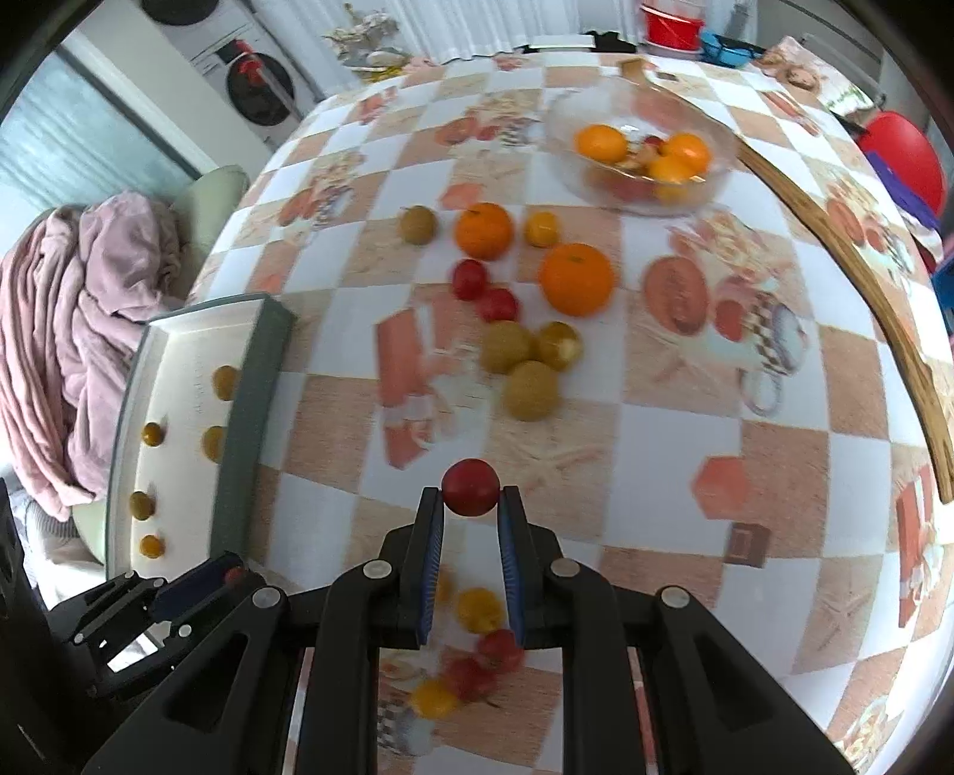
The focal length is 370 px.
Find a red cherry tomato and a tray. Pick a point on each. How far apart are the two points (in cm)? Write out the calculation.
Red cherry tomato: pixel (468, 485), depth: about 11.4 cm
Tray: pixel (203, 499), depth: about 22.0 cm
Gap across the image: about 20.7 cm
Depth gap = 22.0 - 11.4 = 10.6 cm
Straight-line distance = sqrt(gap across the image^2 + depth gap^2) = sqrt(20.7^2 + 10.6^2) = 23.3 cm
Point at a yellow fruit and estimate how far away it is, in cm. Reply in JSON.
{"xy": [478, 606], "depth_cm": 14.1}
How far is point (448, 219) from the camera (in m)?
0.229
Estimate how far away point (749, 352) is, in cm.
14.8
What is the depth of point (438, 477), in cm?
18.0
